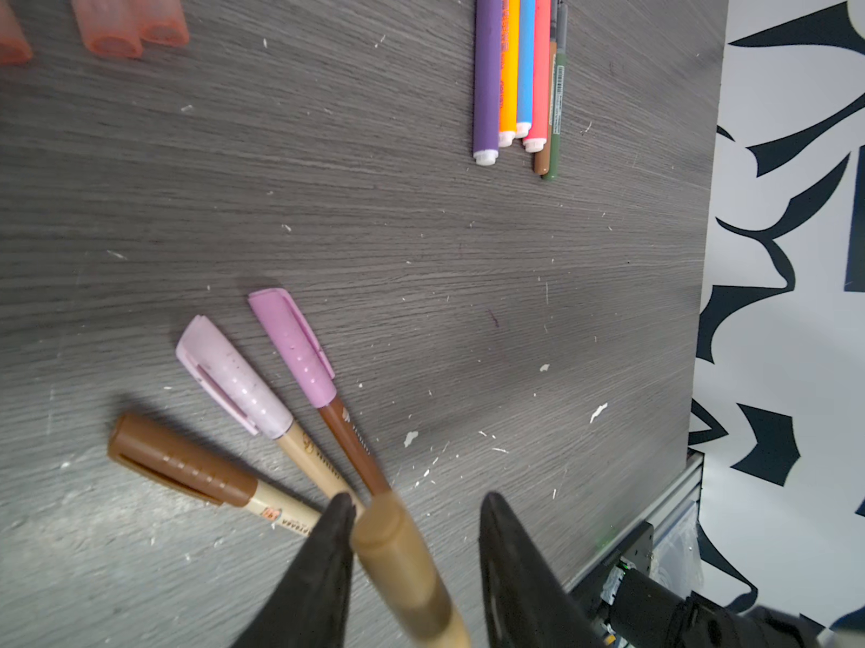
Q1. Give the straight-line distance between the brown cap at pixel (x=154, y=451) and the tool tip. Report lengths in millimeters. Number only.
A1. 102

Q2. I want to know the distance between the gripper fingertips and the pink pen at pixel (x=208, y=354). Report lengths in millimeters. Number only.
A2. 98

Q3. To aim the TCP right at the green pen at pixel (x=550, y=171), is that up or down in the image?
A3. up

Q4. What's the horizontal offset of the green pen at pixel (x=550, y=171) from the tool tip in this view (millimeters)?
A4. 102 to the right

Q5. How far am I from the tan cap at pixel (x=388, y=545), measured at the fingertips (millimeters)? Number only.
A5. 26

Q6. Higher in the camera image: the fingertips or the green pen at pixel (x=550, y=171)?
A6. the green pen at pixel (x=550, y=171)

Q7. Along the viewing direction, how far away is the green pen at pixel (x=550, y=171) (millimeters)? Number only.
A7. 264

